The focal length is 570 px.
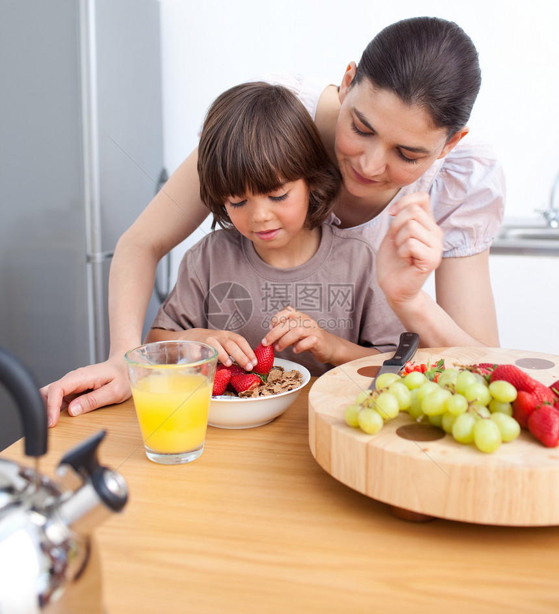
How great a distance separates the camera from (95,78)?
6.31 feet

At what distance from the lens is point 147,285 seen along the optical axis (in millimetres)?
1224

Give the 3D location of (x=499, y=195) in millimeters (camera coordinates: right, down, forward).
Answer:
(484, -246, 1260)

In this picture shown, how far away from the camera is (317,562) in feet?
1.72

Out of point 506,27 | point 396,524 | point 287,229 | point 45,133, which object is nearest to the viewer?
point 396,524

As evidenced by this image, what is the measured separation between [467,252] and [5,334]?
151 cm

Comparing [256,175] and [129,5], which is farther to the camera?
[129,5]

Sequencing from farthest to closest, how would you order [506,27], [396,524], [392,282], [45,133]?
[506,27] > [45,133] > [392,282] > [396,524]

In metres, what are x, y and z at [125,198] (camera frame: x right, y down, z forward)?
(-0.58, -0.41, 2.17)

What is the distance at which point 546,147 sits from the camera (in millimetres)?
2592

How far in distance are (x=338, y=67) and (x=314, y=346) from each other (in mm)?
1978

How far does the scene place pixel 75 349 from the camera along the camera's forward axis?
2098 millimetres

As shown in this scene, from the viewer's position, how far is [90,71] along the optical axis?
6.26ft

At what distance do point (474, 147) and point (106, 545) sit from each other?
3.65ft

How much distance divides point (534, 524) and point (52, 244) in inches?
72.7

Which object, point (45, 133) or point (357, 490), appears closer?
point (357, 490)

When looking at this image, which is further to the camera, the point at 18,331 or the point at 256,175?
the point at 18,331

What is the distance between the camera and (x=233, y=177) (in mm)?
1056

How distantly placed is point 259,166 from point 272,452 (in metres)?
0.54

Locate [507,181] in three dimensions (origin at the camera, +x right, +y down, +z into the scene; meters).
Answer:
(1.06, -0.58, 2.66)

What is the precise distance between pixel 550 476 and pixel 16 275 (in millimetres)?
1844

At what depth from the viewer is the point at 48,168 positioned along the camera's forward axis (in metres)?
1.97

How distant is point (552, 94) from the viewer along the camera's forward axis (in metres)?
2.53
